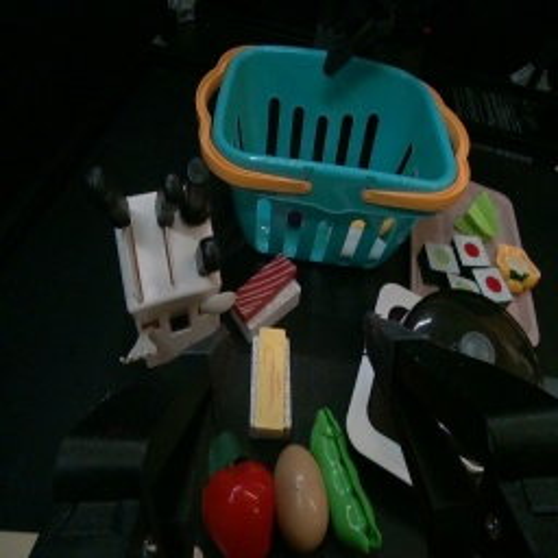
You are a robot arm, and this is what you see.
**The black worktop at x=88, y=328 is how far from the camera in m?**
Around 0.359 m

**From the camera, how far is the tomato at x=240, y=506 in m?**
Around 0.238 m

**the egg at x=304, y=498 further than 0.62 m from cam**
No

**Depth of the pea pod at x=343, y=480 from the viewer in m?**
Around 0.270 m

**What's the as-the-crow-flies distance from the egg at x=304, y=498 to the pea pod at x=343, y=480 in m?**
Around 0.037 m

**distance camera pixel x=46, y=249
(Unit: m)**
Around 0.412 m

